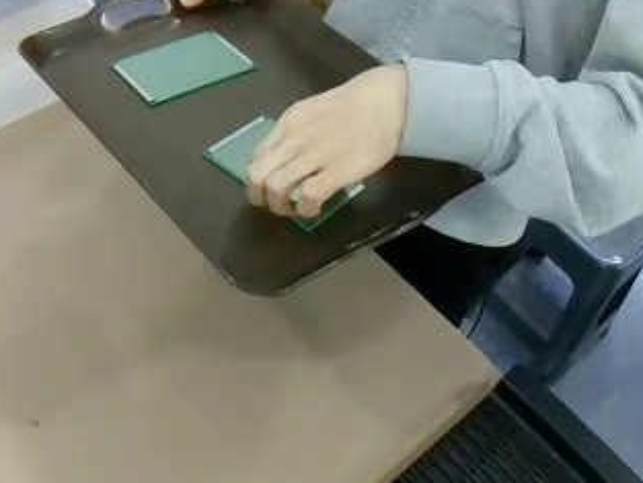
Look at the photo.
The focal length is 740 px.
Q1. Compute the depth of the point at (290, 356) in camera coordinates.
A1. 73 cm

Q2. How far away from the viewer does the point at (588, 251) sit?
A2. 154 cm

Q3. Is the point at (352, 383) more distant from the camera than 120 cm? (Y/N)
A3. N

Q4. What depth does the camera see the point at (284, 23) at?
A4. 77 cm

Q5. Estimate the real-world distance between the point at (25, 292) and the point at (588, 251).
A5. 121 cm

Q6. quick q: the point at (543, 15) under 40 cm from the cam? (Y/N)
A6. N

